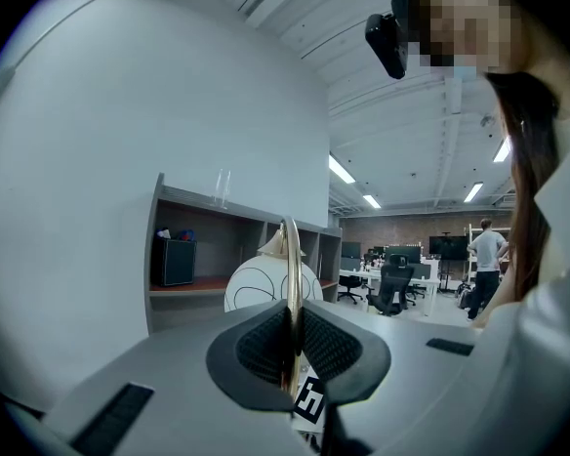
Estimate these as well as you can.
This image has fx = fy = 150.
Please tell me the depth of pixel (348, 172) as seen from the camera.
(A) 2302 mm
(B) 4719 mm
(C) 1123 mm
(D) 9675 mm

A

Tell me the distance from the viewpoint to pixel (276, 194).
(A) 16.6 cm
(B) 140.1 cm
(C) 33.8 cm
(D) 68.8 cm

D

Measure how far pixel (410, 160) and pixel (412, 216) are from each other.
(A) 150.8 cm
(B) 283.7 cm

B

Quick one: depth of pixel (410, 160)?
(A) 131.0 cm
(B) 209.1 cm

B

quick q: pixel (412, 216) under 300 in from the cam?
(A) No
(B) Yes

B

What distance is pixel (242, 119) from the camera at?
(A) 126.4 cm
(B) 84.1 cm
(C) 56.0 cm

C

